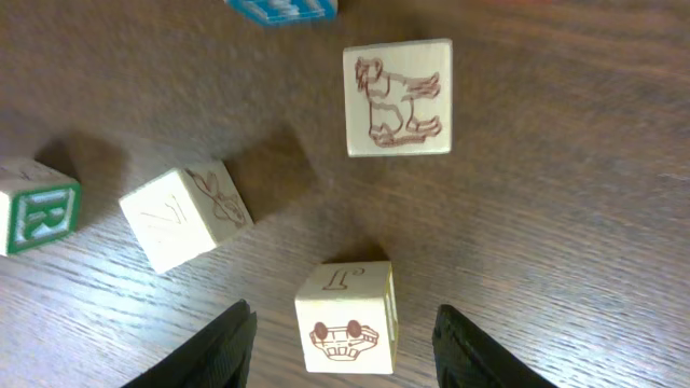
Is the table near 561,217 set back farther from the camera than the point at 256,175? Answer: no
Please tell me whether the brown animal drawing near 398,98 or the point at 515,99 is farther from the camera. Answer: the point at 515,99
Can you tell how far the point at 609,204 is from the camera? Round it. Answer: 5 inches
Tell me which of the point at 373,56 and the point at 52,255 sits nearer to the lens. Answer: the point at 373,56
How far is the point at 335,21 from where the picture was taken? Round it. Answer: 5 inches
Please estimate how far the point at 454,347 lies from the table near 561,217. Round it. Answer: 3 inches
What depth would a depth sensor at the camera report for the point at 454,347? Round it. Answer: 3 inches
